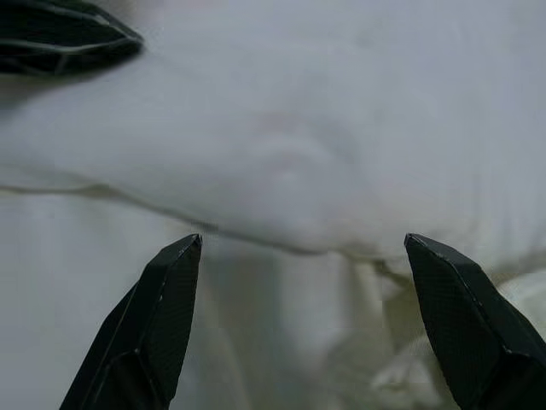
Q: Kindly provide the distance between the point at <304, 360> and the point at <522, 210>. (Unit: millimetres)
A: about 139 millimetres
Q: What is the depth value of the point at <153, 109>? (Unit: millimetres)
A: about 114 millimetres
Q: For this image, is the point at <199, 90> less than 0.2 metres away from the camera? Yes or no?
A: yes
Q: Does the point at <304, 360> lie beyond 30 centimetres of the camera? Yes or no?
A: no
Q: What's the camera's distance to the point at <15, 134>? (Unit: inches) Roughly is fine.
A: about 4 inches
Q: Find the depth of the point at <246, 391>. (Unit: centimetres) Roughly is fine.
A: about 14 centimetres
